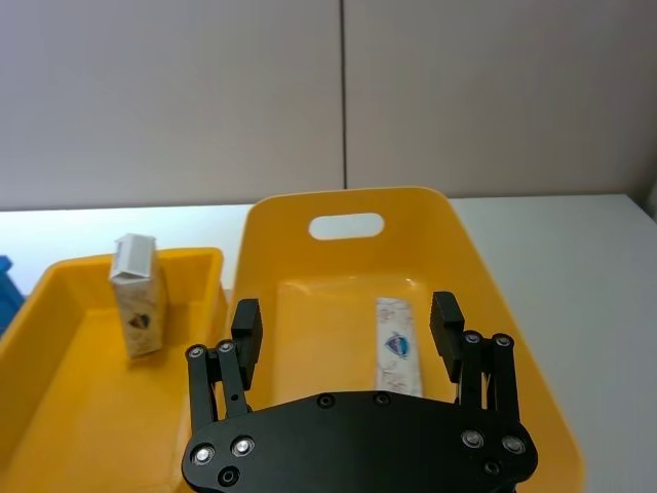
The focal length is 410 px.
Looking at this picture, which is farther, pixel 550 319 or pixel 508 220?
pixel 508 220

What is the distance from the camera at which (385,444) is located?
0.349 feet

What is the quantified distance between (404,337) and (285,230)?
7.07 inches

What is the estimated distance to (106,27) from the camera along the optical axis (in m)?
0.464

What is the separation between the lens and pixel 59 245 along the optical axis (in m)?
0.546

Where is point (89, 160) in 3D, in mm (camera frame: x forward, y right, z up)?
(572, -344, 122)

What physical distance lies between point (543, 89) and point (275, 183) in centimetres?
37.7

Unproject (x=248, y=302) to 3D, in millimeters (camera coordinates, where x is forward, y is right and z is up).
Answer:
(172, -35, -24)

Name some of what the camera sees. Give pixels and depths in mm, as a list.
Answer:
- flat tube (396,344): 322 mm

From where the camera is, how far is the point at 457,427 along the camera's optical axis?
0.364 feet

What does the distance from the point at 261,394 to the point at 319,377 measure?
0.058 m

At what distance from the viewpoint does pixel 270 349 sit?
0.398 metres

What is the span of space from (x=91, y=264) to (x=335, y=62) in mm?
359

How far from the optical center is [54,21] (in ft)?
1.500

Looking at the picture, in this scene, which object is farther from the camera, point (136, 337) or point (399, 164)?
point (399, 164)

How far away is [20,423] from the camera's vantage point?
0.340 meters

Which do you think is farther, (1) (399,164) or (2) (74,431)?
(1) (399,164)

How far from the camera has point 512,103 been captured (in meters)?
0.514
